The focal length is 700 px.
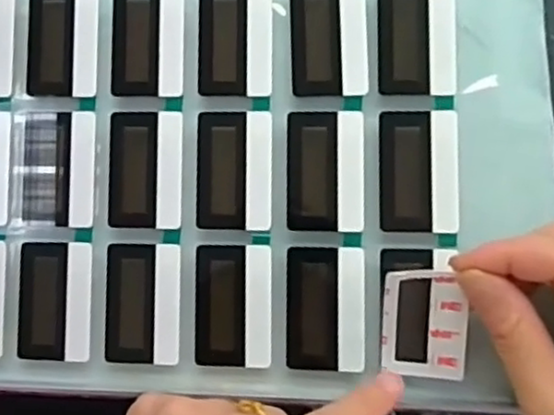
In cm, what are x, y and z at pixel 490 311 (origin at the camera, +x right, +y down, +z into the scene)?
(8.2, 4.0, 28.6)

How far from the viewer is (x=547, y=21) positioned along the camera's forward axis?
0.332m

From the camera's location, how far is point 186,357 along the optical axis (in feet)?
1.037

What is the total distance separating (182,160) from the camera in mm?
318

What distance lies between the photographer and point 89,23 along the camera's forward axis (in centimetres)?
31.8

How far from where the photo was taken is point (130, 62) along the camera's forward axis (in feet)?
1.045

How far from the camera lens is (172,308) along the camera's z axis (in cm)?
31.6

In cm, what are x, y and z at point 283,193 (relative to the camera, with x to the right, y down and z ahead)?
(0.2, -0.6, 31.8)

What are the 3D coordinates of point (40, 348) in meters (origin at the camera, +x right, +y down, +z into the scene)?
(-0.109, 0.065, 0.313)

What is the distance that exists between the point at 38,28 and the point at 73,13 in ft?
0.062

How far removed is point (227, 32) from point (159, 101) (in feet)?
0.147

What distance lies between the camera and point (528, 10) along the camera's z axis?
33.2 centimetres

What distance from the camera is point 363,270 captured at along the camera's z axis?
1.047 feet

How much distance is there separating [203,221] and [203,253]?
0.015 metres

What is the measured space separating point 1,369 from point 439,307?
0.200 meters

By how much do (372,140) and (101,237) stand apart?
0.131 metres

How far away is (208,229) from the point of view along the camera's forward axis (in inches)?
12.52

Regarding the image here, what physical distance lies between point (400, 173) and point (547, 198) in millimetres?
65
